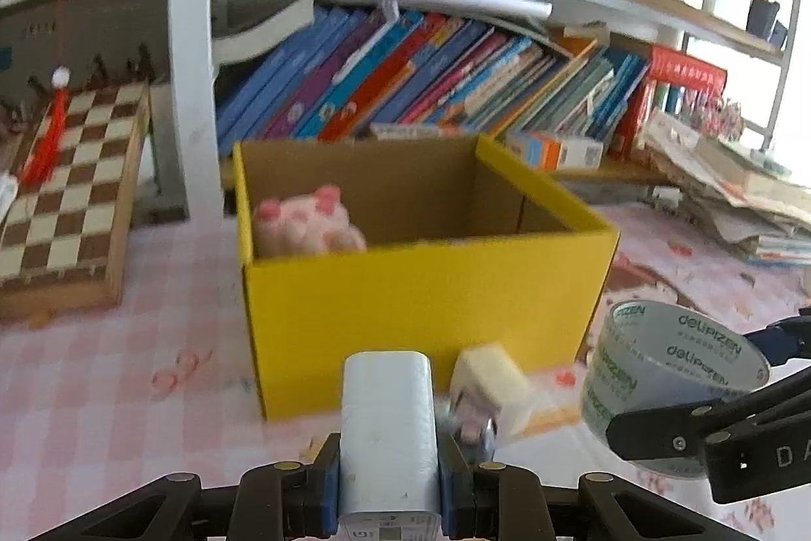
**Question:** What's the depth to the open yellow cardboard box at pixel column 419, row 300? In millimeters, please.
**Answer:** 276 millimeters.

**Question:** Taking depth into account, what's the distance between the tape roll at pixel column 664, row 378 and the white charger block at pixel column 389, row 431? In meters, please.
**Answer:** 0.106 meters.

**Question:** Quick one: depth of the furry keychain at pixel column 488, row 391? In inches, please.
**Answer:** 11.3 inches.

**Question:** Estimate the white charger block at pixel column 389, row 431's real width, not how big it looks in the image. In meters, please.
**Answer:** 0.025 meters.

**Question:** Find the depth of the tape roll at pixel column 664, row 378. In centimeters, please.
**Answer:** 15.9 centimeters.

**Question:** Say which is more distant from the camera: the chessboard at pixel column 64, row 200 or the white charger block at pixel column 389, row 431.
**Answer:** The chessboard.

